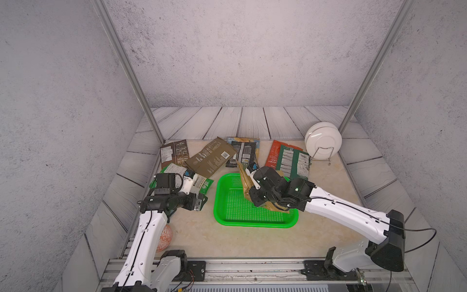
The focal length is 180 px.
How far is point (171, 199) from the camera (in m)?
0.573
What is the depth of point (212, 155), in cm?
112.3
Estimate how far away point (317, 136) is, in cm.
101.8
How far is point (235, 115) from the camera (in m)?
1.121
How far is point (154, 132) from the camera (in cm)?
118.1
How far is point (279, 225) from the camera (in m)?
0.787
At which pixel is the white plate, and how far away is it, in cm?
(323, 140), 102.3 cm
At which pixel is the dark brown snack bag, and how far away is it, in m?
(173, 152), 1.151 m
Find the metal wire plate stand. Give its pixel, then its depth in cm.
(329, 160), 109.3 cm
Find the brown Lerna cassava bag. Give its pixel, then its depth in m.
(206, 161), 1.084 m
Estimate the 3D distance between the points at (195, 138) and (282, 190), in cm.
87.4
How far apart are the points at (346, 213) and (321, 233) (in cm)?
46.8
